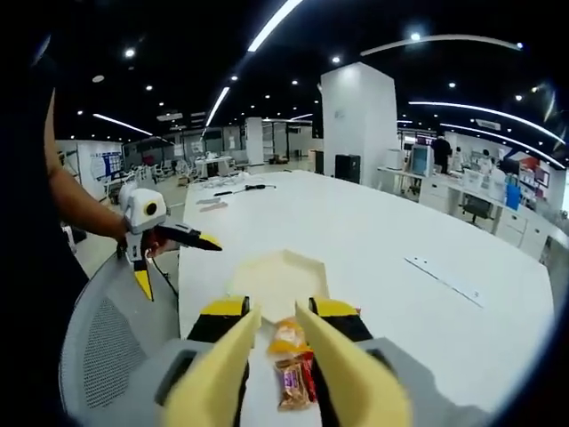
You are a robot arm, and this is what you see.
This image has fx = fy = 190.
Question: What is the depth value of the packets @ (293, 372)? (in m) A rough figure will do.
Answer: 0.2 metres

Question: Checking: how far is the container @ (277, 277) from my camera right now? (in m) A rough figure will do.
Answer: 0.4 metres

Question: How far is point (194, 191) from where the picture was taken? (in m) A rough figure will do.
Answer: 1.3 metres

